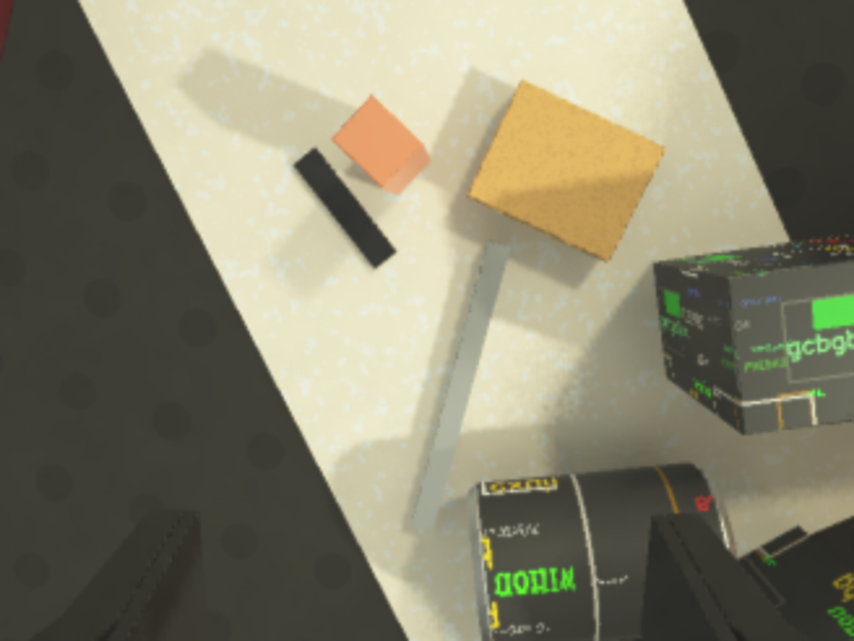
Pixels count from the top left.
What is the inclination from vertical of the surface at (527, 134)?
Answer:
About 90°
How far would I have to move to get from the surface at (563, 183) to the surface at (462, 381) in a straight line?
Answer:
About 10.6 centimeters
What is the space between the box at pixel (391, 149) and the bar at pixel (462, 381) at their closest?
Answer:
About 4.7 centimeters
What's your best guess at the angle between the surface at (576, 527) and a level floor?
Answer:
About 43°
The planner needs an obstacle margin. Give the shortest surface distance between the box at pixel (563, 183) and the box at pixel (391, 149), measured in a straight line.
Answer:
About 2.3 centimeters
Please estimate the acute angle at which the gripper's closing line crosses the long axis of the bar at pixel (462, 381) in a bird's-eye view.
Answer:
About 76°
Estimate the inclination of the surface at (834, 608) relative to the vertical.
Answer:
About 0°
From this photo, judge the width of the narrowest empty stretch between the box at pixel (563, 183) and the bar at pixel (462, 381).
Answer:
About 1.3 centimeters
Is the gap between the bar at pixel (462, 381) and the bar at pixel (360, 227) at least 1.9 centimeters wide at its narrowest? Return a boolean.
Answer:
True
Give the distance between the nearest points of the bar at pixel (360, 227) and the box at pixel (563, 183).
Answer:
About 4.3 centimeters
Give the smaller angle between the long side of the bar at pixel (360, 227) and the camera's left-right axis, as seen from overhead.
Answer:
About 52°
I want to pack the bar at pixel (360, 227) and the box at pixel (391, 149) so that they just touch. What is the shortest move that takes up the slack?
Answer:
About 1.3 centimeters
